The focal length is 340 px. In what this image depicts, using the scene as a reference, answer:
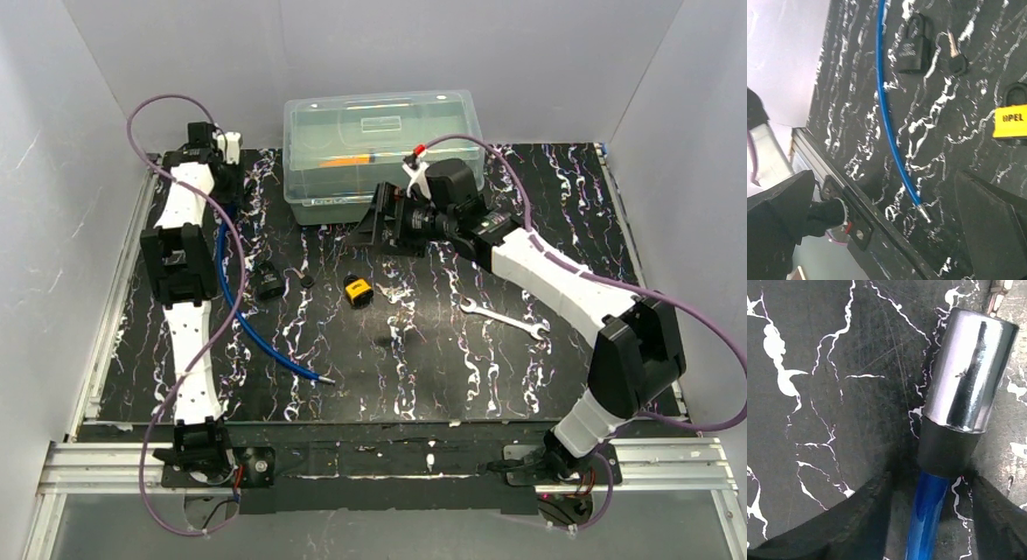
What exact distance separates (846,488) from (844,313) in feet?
0.246

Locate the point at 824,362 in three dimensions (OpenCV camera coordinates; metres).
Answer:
(-0.025, -0.023, 0.144)

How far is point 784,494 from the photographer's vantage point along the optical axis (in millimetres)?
163

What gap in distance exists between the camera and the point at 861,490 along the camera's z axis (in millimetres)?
121

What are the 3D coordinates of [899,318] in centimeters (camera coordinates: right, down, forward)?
(0.5, -3.9, 13.5)

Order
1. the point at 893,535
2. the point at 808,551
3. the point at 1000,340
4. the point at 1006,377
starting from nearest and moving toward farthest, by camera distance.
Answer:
the point at 808,551
the point at 1000,340
the point at 1006,377
the point at 893,535

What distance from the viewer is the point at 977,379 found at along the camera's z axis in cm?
10.8

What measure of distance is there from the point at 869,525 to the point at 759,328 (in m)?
0.094

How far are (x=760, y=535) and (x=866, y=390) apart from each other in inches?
3.55

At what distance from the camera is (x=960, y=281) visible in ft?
0.421

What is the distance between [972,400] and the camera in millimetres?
110

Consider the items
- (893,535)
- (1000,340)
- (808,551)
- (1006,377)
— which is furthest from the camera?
(893,535)

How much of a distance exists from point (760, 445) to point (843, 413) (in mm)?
41

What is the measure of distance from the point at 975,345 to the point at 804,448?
0.088 meters

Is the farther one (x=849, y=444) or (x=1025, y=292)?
(x=849, y=444)

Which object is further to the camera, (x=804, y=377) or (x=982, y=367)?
(x=804, y=377)

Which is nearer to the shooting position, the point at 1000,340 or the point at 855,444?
the point at 1000,340

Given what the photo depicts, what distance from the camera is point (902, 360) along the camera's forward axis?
0.139 meters

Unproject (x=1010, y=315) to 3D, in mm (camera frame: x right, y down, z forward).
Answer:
(48, -40, 128)

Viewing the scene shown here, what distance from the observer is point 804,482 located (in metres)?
0.160

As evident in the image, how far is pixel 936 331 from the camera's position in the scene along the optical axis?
134 millimetres

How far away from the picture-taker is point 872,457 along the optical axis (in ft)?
0.497

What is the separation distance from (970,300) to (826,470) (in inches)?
3.71
